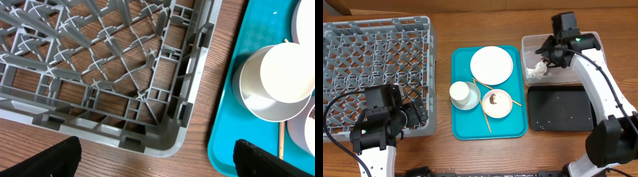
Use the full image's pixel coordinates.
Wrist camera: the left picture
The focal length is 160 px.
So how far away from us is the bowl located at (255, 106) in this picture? 28.7 cm
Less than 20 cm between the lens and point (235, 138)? no
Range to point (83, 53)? 26.3 cm
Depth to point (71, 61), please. 25.2 cm
